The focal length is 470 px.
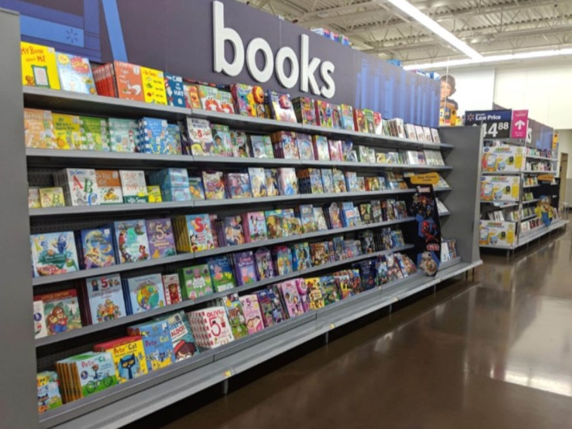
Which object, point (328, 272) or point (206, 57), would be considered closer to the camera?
point (206, 57)

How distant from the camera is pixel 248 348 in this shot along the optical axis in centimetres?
367

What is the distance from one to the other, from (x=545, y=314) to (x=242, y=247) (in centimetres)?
399

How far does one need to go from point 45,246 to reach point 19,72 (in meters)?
0.94

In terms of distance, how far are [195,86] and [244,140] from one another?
66cm

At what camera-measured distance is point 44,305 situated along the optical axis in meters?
2.60

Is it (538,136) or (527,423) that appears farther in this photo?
(538,136)

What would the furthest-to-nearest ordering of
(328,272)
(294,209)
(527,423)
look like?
(328,272) → (294,209) → (527,423)

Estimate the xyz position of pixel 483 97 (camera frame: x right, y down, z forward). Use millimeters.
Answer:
(7468, -4430, 18104)

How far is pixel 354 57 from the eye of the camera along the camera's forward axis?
217 inches

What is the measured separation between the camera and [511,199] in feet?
30.8

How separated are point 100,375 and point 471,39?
15356mm

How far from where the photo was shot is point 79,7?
2812 mm

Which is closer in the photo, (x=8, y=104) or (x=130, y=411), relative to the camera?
(x=8, y=104)

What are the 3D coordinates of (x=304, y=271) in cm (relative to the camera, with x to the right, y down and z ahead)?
(17, 54, 443)

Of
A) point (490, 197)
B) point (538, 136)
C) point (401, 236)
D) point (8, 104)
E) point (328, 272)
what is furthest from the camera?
point (538, 136)

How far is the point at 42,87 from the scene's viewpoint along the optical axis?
2.42 meters

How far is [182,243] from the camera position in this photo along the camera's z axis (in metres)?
3.38

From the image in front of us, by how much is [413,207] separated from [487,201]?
399cm

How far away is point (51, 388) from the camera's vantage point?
2.55 meters

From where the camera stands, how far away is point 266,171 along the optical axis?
4121 millimetres

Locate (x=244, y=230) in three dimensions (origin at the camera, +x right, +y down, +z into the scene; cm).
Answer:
(-35, 13, 390)

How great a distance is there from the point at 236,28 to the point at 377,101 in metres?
2.57
